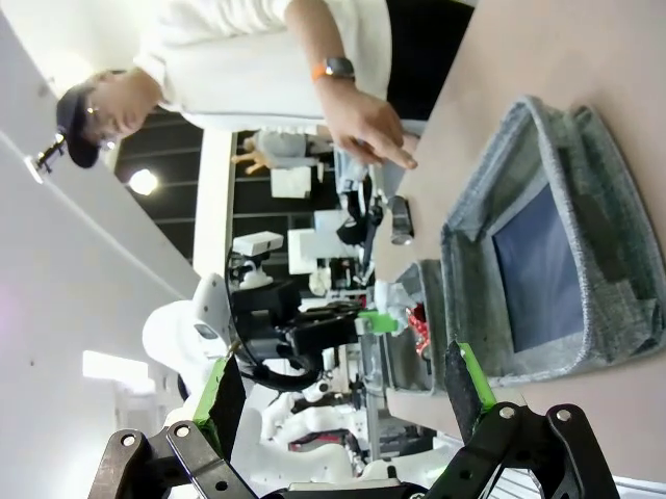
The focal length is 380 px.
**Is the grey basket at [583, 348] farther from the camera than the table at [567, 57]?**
No.

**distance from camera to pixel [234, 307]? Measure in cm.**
Maybe 42.7 cm.

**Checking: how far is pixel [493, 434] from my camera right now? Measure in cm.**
Maybe 8.4 cm.

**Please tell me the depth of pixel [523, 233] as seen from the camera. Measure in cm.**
Its depth is about 40.7 cm.

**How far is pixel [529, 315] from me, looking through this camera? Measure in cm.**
It's about 39.8 cm away.

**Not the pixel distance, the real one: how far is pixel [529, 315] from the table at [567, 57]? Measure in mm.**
Somewhere around 289 mm.

